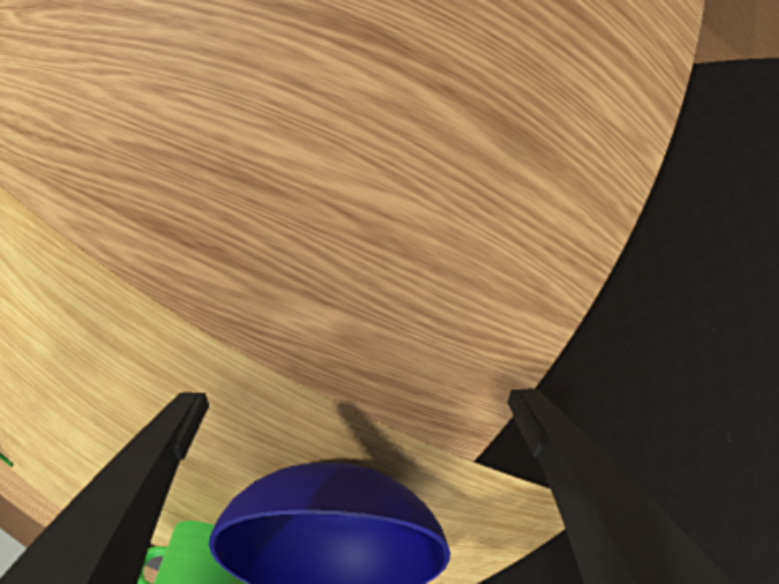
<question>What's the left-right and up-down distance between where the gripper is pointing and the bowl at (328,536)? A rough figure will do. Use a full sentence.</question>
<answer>To face the bowl head-on, the hand should translate 2 cm to the left and 19 cm down.</answer>
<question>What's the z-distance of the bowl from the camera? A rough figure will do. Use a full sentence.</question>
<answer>As far as I can tell, the bowl is 22 cm from the camera.</answer>
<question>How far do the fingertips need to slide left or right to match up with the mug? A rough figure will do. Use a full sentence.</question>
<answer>The off-center distance of the mug from the gripper centerline is 13 cm to the left.</answer>
